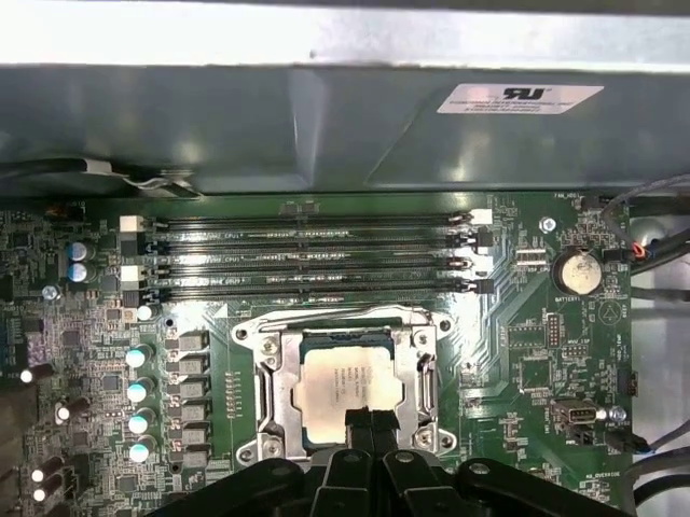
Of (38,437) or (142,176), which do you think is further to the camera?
(38,437)

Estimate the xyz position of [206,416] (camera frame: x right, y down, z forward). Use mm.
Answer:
(-63, 69, 193)

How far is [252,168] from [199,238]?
47mm

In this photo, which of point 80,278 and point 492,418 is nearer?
point 80,278

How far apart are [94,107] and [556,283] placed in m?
0.200

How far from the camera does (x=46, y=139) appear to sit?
119 mm

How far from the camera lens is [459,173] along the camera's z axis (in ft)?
0.563

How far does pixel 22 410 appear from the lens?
0.591ft

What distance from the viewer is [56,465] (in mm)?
184

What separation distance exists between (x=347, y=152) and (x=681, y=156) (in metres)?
0.118

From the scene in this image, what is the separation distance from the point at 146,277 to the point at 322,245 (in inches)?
3.03

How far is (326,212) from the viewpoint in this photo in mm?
197

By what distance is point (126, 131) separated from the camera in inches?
4.58

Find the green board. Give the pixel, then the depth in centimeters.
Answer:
(518, 355), 20.8 centimeters

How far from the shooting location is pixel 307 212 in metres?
0.196

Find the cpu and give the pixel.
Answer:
[347, 379]

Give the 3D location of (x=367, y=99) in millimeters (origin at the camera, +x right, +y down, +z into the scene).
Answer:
(5, -34, 89)

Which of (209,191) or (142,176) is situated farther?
(209,191)

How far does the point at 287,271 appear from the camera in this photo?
19.6 cm
